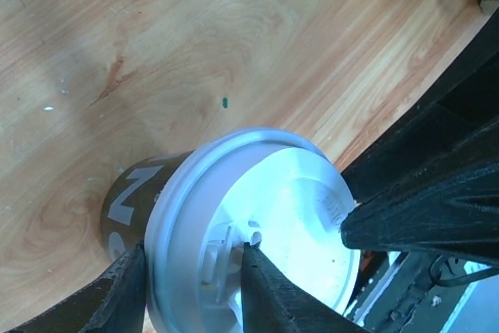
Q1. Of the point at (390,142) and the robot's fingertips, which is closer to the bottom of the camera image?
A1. The robot's fingertips are nearer the bottom of the camera image than the point at (390,142).

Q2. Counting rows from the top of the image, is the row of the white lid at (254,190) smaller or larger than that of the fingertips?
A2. The row number is smaller for the white lid at (254,190).

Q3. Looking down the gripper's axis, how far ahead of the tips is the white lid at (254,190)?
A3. About 0.010 m, forward only.

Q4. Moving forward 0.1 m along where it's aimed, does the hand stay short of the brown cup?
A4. No

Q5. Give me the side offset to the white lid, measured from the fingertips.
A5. 0.019 m to the right to line up with the white lid.

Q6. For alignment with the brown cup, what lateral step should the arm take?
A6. Roughly 0.026 m to the left for the brown cup.

